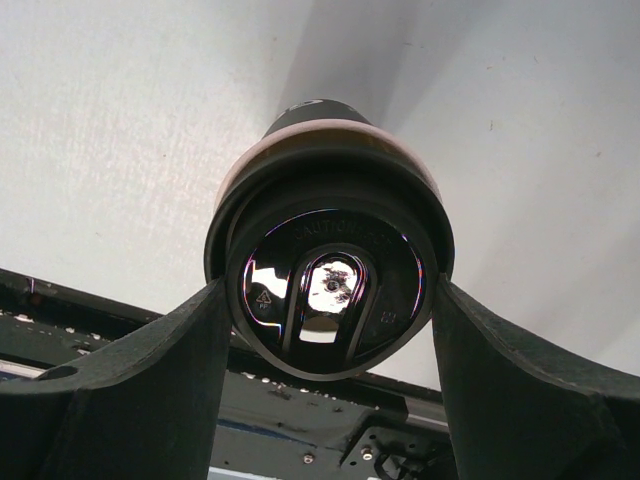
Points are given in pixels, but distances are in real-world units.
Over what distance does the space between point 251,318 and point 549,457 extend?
10.1 cm

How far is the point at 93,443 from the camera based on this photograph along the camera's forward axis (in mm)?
64

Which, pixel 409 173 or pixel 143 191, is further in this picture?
pixel 143 191

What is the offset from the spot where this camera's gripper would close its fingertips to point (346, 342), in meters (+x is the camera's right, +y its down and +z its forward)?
(0.005, 0.019, 0.003)

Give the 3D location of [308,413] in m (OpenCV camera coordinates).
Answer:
(-0.010, 0.148, 0.369)

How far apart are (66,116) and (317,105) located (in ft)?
0.46

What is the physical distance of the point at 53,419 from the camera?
55 mm

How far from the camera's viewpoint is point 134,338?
0.10 metres

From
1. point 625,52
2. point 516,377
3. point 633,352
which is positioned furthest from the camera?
point 633,352

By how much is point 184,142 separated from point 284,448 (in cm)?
28.0

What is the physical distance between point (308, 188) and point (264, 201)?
1.5 centimetres

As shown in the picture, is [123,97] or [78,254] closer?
[123,97]

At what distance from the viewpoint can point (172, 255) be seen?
290 mm

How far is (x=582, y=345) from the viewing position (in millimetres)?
347

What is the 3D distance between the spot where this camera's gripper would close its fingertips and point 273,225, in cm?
3.4

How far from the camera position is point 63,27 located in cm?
22.2

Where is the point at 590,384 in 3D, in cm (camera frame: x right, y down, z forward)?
(4.2, 2.2, 6.4)

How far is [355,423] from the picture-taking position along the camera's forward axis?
1.236 feet

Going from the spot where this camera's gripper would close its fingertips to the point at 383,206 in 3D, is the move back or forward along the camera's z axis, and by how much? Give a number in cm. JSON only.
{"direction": "back", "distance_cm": 2.0}

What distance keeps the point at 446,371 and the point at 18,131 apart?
10.21 inches

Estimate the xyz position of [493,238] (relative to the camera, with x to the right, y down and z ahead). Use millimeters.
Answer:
(120, -1, 292)

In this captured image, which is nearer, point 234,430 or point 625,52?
point 625,52

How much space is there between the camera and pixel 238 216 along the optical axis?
0.463ft

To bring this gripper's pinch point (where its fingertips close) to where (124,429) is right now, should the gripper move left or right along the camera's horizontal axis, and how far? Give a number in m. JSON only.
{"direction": "left", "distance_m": 0.037}

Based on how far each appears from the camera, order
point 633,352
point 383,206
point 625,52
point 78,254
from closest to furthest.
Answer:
point 383,206, point 625,52, point 78,254, point 633,352

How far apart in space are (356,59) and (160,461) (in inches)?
8.32

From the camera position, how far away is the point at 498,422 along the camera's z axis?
8.8cm
